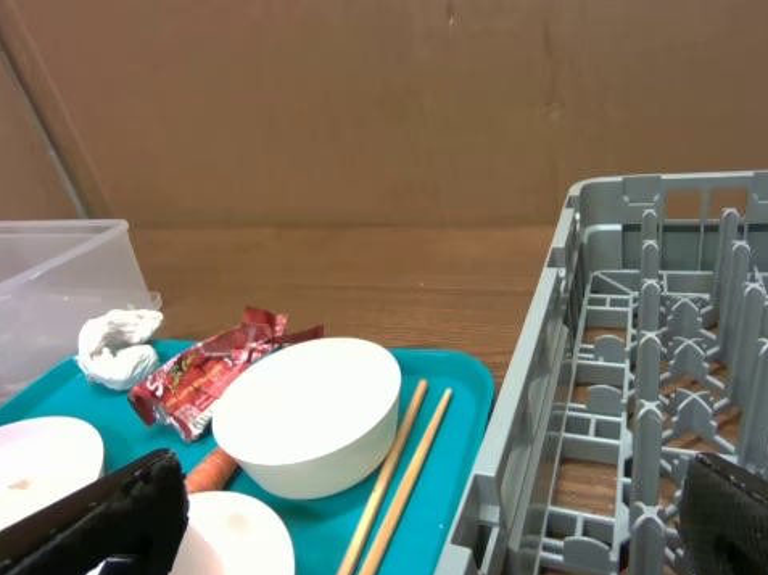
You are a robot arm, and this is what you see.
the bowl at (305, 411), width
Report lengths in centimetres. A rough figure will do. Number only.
11
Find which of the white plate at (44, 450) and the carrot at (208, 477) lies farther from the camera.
white plate
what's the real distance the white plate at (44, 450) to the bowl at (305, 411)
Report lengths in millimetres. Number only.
214
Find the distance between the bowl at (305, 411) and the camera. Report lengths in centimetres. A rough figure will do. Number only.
33
